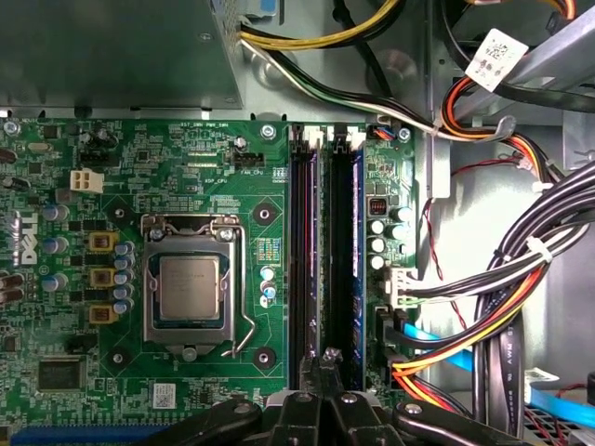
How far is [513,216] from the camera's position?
0.215 metres

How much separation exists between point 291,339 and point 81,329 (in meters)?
0.109

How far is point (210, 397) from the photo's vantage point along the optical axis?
19.0 centimetres

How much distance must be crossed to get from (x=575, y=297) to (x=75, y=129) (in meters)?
0.298

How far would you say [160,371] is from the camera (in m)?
0.190

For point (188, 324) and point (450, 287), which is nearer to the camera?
point (450, 287)

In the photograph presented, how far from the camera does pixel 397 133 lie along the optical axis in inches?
7.65

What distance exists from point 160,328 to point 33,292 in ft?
0.226

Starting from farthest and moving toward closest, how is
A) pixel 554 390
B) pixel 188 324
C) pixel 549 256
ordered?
pixel 554 390
pixel 188 324
pixel 549 256

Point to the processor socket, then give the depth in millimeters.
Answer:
(191, 289), 186 millimeters

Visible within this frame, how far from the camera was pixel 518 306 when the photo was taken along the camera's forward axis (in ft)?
0.477

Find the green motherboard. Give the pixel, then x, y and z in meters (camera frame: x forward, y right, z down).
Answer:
(140, 158), at (0.191, -0.081, -0.036)

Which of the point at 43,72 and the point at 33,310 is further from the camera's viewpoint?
the point at 33,310

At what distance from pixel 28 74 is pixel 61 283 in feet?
0.327

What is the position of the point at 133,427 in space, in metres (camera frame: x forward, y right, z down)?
(0.186, -0.083, 0.102)

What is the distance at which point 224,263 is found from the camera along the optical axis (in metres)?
0.188

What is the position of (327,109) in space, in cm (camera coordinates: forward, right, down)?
(20.4, 1.7, -6.6)

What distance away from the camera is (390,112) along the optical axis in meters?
0.189

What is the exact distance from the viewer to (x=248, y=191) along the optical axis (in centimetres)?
19.4
